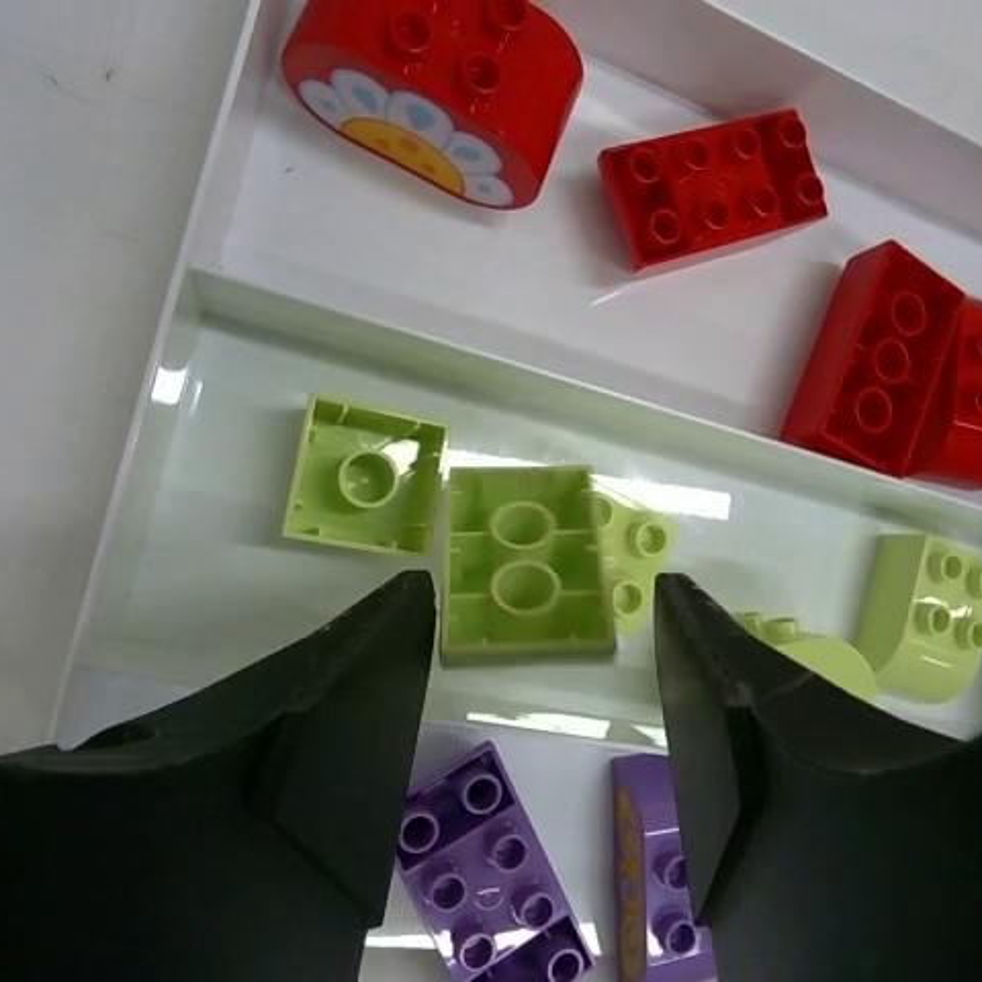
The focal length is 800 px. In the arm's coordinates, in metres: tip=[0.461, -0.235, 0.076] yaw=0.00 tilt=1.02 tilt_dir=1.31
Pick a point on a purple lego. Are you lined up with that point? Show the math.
Purple lego: at (479, 878)
Going straight down, the gripper lands at: (534, 588)
Error right in the picture ≈ -0.003 m
Error up in the picture ≈ -0.067 m
Picture right, in the arm's axes = (cos(yaw), sin(yaw)) = (cos(0.00), sin(0.00)) = (1.000, 0.000)
Picture up, in the arm's axes = (-sin(yaw), cos(yaw)) = (0.000, 1.000)
Move = error right × picture right + error up × picture up = -0.003 × (1.000, 0.000) + (-0.067) × (0.000, 1.000) = (-0.003, -0.067) m
Target = tip + move = (0.461, -0.235) + (-0.003, -0.067) = (0.458, -0.302) m
Distance to move = √((-0.003)² + (-0.067)²) = 0.067 m
Lined up (within 0.02 m)? 0.067 ≥ 0.02, so no
